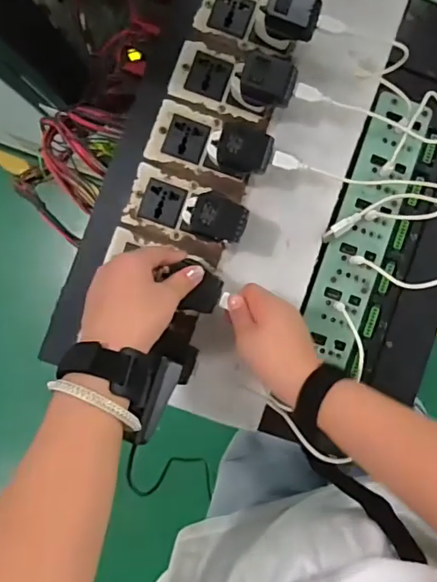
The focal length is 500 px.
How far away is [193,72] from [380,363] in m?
0.36

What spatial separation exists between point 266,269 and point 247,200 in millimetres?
74

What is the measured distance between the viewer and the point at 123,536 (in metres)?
0.63

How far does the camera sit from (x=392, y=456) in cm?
37.8

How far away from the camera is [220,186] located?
51.6cm

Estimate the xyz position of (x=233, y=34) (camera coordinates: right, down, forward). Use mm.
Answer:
(19, -266, 511)

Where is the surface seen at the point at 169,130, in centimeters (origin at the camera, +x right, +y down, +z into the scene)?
(-4.5, -16.5, 51.7)

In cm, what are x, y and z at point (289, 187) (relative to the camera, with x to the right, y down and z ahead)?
(7.7, -10.8, 50.6)

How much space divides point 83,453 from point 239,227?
9.09 inches

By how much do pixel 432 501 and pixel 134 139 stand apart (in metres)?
0.43

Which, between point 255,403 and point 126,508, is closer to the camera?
point 255,403

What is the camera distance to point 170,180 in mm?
520

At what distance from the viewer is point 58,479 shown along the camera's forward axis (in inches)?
12.96

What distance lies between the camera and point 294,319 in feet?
1.42

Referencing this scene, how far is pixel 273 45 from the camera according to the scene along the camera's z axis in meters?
0.51

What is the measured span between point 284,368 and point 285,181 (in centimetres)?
20.6

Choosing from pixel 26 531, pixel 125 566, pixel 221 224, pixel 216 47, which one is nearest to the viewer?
pixel 26 531

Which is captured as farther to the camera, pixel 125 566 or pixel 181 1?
pixel 125 566

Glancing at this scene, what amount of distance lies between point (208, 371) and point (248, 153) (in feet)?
0.71

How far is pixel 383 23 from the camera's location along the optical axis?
0.49m

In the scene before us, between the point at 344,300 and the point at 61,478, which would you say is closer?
the point at 61,478

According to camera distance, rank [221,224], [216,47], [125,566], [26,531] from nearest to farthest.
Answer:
[26,531]
[221,224]
[216,47]
[125,566]

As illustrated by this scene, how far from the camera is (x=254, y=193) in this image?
50.9cm
